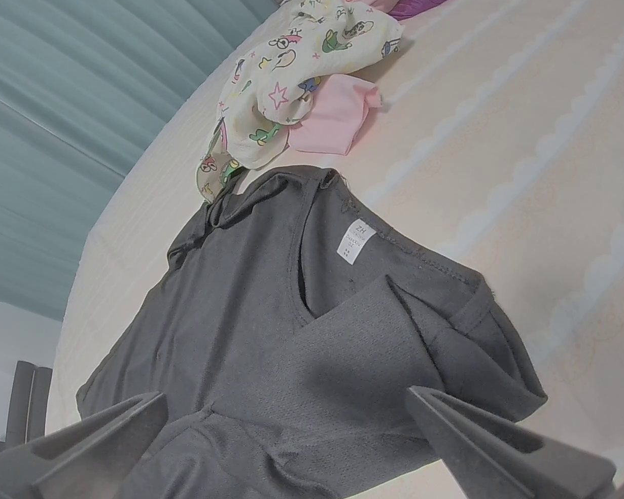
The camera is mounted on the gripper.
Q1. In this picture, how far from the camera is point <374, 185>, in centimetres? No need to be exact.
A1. About 22 centimetres from the camera.

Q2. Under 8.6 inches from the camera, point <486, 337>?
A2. Yes.

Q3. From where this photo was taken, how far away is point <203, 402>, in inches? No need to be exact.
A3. The camera is 8 inches from point <203, 402>.

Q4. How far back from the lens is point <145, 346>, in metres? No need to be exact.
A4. Roughly 0.29 metres.

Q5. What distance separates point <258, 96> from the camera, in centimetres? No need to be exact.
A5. Estimated at 26 centimetres.

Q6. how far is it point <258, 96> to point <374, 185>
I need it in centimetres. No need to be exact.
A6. approx 16 centimetres

